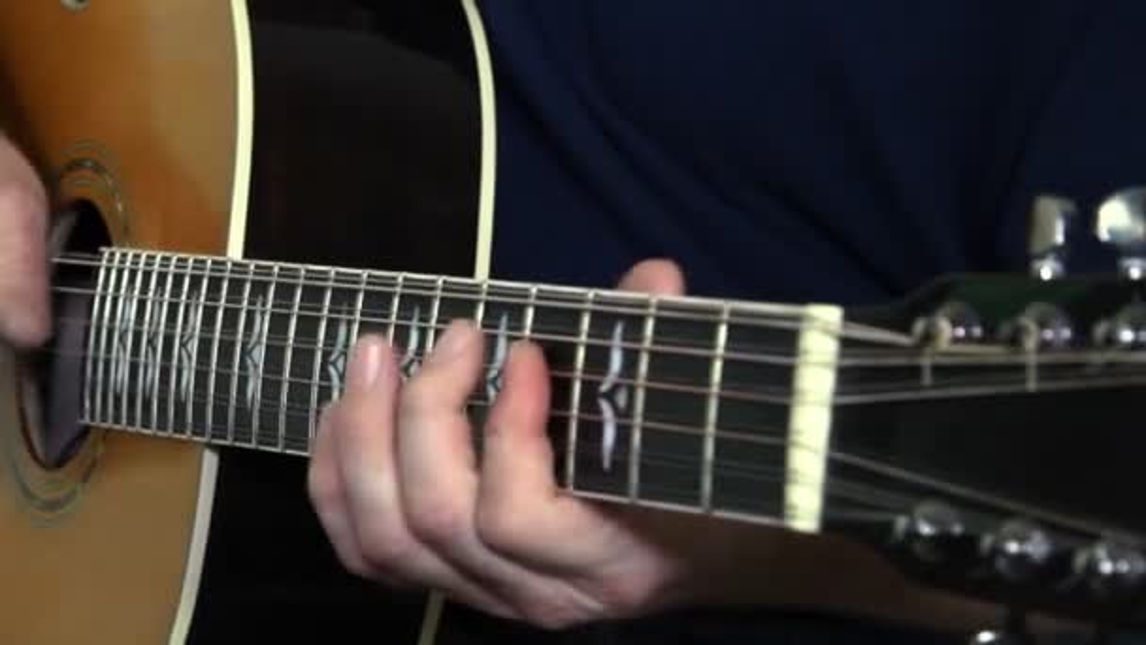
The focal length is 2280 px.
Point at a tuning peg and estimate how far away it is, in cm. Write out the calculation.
Location: (1050, 234)
Endpoints: (1045, 278), (1054, 197)
Size in pixels = sqrt((1054 - 1045)**2 + (278 - 197)**2) = 81 px
True size ~ 2.0 cm
Depth = focal length * true size / size in pixels = 2280 * 2.0 / 81 = 56.3 cm
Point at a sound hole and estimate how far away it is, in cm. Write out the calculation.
Location: (63, 346)
Endpoints: (46, 468), (83, 202)
Size in pixels = sqrt((83 - 46)**2 + (468 - 202)**2) = 269 px
True size ~ 10.2 cm
Depth = focal length * true size / size in pixels = 2280 * 10.2 / 269 = 86.5 cm
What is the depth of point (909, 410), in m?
0.57
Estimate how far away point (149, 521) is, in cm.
80.4
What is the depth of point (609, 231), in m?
0.84
